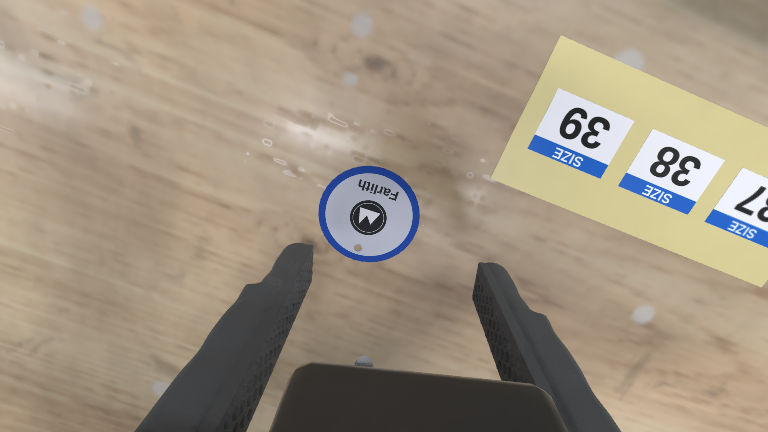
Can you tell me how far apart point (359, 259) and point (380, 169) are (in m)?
0.050

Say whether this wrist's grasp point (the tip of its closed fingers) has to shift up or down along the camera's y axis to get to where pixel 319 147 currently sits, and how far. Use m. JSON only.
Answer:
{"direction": "up", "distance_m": 0.057}

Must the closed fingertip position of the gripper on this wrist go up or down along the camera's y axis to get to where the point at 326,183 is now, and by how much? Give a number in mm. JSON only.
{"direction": "up", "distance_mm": 39}

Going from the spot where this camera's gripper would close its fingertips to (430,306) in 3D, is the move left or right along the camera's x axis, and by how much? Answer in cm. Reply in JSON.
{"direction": "right", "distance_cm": 2.2}

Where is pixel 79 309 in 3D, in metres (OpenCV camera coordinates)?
(-0.176, 0.054, 0.233)

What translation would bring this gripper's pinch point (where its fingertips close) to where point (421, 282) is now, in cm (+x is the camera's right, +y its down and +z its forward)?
(1.6, 1.3, 5.4)

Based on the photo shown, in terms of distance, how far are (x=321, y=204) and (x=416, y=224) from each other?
0.050m

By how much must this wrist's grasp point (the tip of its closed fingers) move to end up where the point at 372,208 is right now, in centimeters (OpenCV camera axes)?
(-1.0, -2.7, 4.0)

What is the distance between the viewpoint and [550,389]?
0.095m

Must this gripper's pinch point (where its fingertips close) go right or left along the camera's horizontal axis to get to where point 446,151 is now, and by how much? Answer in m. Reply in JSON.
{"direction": "right", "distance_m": 0.026}

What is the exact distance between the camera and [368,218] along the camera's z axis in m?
0.209

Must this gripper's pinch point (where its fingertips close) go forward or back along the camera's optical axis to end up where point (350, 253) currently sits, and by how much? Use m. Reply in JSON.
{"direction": "forward", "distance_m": 0.049}

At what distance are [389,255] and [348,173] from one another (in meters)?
0.049

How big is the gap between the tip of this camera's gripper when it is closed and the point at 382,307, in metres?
0.066

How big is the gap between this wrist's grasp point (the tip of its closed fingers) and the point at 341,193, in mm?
57

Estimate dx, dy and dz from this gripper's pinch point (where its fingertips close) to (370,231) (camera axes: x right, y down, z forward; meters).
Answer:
(-0.011, -0.015, 0.044)

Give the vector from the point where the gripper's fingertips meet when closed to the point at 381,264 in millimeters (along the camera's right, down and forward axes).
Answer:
(-5, 3, 51)

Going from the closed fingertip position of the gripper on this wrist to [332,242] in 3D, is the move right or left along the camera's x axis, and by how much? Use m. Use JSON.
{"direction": "left", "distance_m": 0.031}

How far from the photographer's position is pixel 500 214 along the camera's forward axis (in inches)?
8.15

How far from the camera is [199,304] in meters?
0.229
